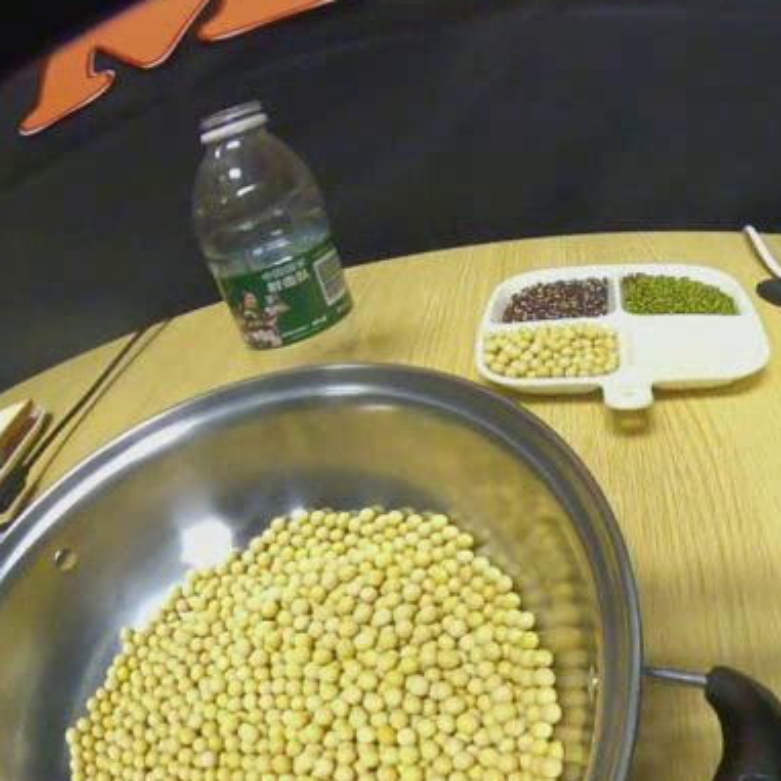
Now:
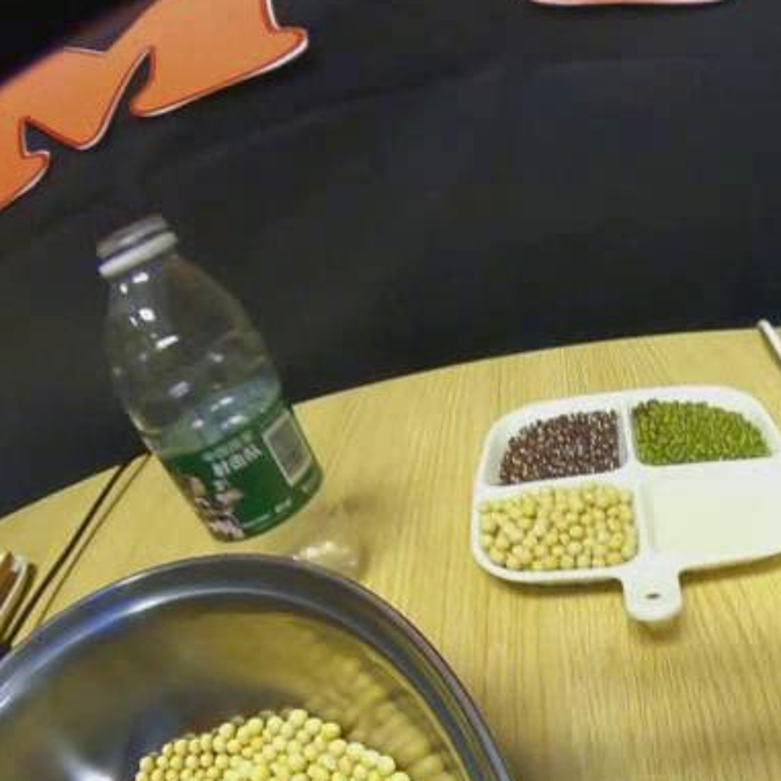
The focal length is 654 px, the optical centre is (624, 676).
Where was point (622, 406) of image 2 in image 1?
[612, 276]
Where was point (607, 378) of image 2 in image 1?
[602, 257]
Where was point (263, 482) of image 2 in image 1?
[306, 300]
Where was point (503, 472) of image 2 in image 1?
[505, 315]
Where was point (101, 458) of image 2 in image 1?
[120, 326]
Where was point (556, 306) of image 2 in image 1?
[562, 199]
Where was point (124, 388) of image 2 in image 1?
[200, 226]
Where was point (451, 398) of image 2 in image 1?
[462, 268]
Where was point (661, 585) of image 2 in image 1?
[635, 388]
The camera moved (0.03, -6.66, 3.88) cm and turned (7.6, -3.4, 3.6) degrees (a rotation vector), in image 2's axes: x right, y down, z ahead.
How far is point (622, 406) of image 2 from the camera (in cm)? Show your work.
Same point in image 1: (612, 276)
Lens distortion: too large to triangulate
Depth by eye ≈ 33.9 cm
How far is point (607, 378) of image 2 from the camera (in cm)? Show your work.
Same point in image 1: (602, 257)
Lens distortion: too large to triangulate
Depth by eye ≈ 39.9 cm
